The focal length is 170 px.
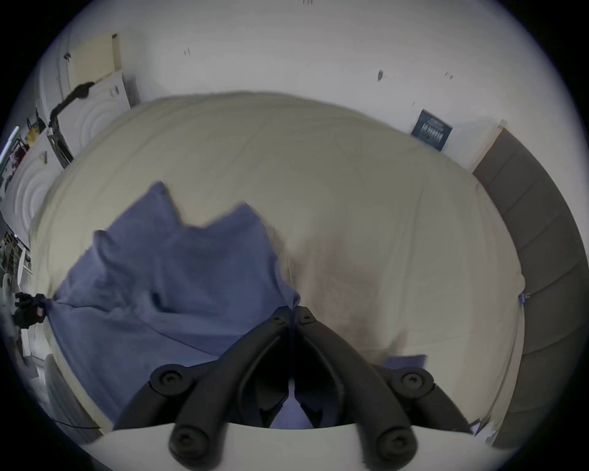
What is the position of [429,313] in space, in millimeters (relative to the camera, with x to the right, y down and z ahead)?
(188, 109, 180)

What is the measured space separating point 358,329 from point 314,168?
10.28 inches

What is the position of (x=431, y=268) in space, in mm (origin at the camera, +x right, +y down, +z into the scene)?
(212, 52, 214)

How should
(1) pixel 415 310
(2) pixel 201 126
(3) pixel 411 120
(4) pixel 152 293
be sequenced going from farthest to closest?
1. (3) pixel 411 120
2. (2) pixel 201 126
3. (1) pixel 415 310
4. (4) pixel 152 293

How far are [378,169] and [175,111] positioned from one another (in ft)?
2.412

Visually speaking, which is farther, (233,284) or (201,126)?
(201,126)

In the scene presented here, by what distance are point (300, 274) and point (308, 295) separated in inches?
1.03

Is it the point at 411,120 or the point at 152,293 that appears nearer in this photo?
the point at 152,293

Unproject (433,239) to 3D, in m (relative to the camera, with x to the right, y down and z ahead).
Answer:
(0.244, 0.007, 0.243)

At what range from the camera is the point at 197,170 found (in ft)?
0.883

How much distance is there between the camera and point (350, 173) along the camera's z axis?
300mm

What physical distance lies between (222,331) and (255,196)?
0.610 ft

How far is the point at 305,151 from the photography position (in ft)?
1.056

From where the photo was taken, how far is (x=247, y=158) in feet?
0.966

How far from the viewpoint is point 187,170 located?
269mm

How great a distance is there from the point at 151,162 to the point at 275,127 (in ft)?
1.011

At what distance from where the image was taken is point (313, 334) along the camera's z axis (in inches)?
3.00

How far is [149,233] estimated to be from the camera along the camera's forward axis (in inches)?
7.76

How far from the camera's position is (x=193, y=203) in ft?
0.765

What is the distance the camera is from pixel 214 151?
0.302 metres

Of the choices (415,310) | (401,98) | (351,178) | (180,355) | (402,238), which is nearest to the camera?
(180,355)

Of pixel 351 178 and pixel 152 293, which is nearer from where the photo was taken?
pixel 152 293

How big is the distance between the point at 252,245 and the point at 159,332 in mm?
162
